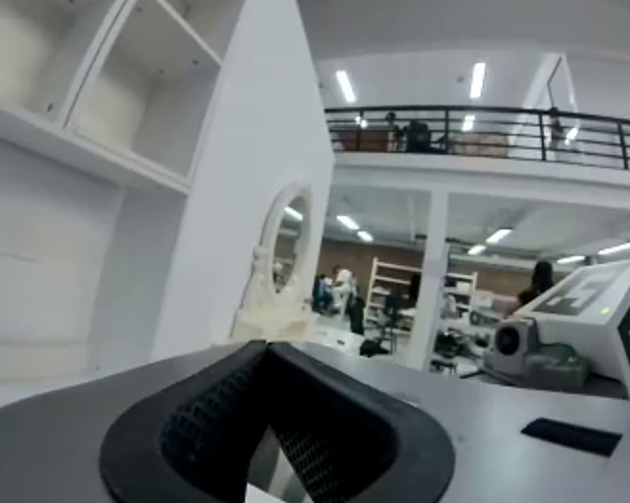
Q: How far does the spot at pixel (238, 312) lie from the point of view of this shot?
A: Approximately 1.297 m
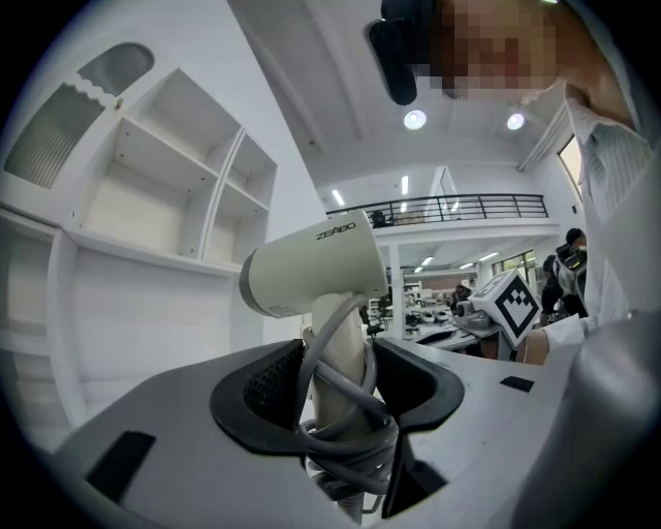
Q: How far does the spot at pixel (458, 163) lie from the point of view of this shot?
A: Approximately 3.711 m
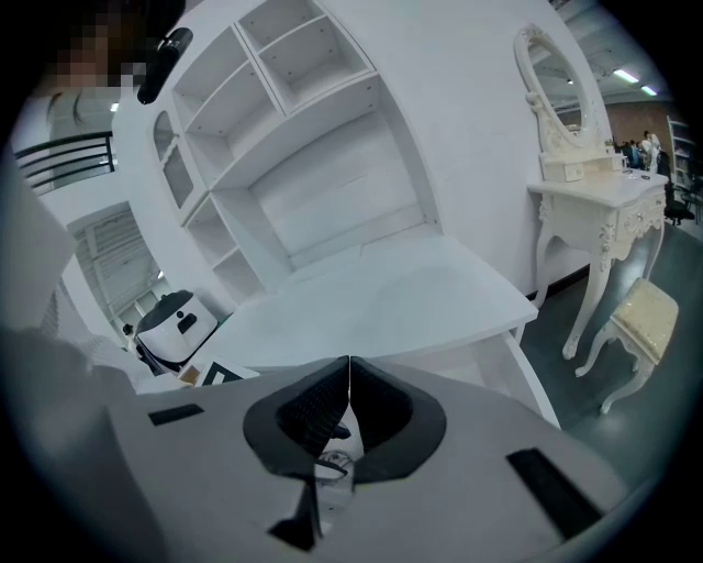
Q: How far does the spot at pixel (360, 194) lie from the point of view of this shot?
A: Approximately 0.659 m
